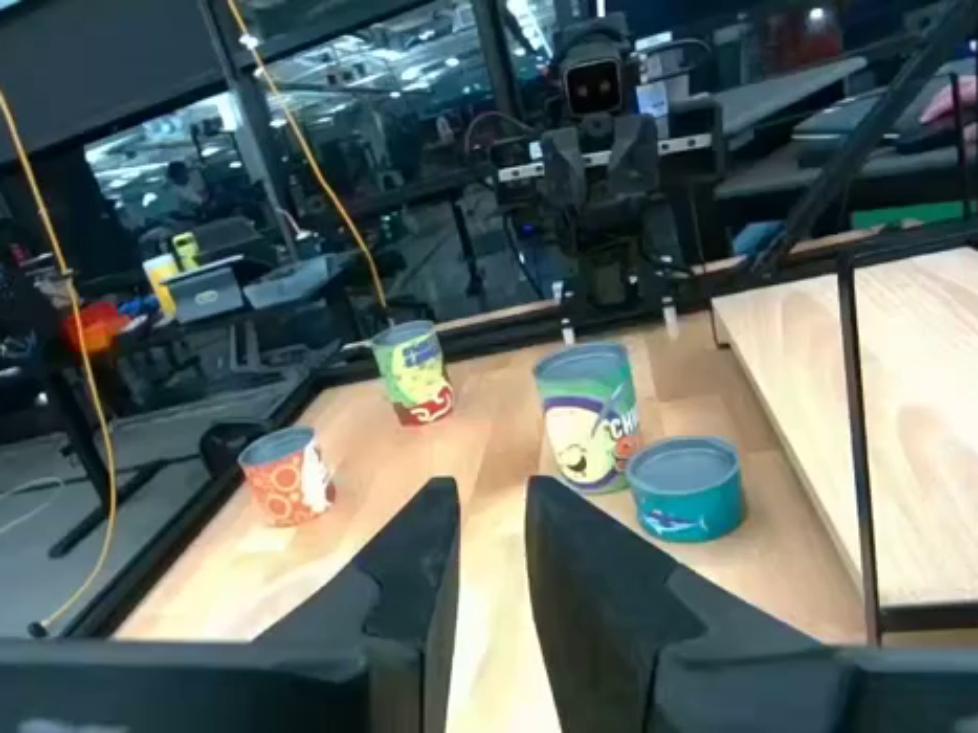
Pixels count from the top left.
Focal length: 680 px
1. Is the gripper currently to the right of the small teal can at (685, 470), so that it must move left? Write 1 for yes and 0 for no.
0
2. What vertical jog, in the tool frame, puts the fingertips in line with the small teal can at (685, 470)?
Down 0.130 meters
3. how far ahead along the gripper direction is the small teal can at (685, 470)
Approximately 0.263 meters
